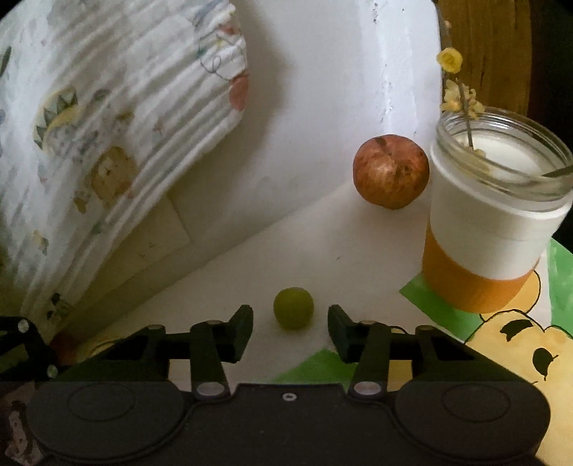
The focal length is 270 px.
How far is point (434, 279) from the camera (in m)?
0.16
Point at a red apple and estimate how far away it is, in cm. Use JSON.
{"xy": [390, 171], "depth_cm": 19.2}
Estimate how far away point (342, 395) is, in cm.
5.3
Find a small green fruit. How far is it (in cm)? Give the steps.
Pixel: (294, 308)
Edge pixels: (293, 287), (293, 331)
Size in the image = 331 - 287 = 44 px
Physical size ≈ 2.8 cm
Distance from the camera = focal length · physical size / size in the image = 270 · 2.8 / 44 = 17.2 cm
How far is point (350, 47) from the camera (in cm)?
18.3
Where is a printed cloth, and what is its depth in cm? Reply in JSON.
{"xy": [107, 136], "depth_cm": 11.0}
